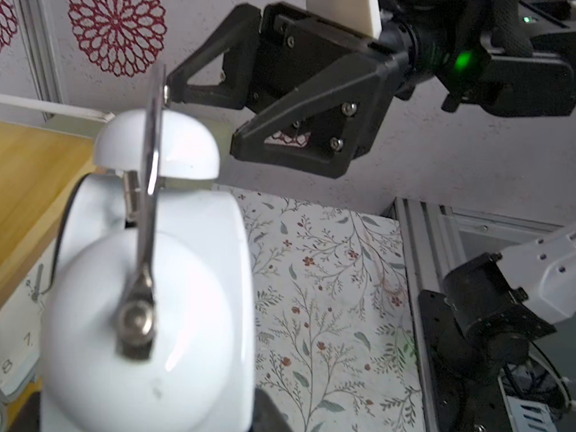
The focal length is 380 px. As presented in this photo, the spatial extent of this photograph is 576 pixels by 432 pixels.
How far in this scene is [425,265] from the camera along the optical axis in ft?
2.428

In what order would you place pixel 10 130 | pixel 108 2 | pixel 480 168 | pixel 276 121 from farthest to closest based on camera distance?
pixel 480 168 > pixel 108 2 > pixel 10 130 > pixel 276 121

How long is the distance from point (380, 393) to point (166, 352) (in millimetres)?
533

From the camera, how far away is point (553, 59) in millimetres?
278

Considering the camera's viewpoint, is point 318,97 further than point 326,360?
No

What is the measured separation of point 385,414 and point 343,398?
0.046 metres

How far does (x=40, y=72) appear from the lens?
2.219 feet

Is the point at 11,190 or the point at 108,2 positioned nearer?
the point at 11,190

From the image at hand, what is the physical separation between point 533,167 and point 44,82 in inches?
36.08

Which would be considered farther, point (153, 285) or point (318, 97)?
point (318, 97)

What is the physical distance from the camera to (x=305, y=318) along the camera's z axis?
1.967ft

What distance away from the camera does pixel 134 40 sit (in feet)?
2.265

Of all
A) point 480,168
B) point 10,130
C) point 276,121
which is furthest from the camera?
point 480,168

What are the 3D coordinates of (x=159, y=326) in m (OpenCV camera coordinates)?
(-0.021, 0.017, 0.062)

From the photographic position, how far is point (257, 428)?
0.258 ft

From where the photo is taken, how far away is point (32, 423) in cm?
7.0

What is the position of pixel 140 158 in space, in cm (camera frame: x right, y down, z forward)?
(-3.5, -1.3, 8.7)

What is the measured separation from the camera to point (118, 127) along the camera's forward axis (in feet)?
0.301

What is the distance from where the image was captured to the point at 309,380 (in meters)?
0.536

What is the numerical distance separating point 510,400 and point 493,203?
1.237ft

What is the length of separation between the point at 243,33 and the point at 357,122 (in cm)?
8.1

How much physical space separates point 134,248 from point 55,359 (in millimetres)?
22

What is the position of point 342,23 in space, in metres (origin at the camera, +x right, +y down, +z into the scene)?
(0.028, -0.100, 0.230)
